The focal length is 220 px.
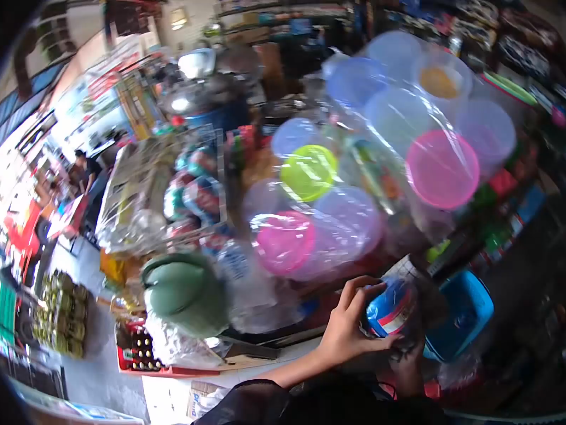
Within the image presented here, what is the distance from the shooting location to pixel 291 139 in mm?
522

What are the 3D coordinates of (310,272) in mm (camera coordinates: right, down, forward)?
(48, 106, 377)

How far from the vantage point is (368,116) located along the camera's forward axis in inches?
16.88

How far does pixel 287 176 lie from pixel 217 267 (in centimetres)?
23.4

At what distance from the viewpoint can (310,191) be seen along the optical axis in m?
0.410

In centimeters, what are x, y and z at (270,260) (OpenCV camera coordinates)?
(-2.3, 8.8, 39.9)

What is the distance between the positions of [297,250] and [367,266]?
185mm

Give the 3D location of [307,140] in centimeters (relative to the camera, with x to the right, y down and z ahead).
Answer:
(5.7, -17.7, 51.1)

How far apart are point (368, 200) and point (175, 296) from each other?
36.6 cm

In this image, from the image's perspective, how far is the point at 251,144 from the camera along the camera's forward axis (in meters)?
0.599

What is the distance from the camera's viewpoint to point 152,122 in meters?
1.416

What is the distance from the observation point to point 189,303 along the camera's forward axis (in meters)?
0.300

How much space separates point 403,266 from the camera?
0.274 metres

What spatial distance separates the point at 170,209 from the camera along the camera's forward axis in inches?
18.93

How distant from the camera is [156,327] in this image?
25.81 inches
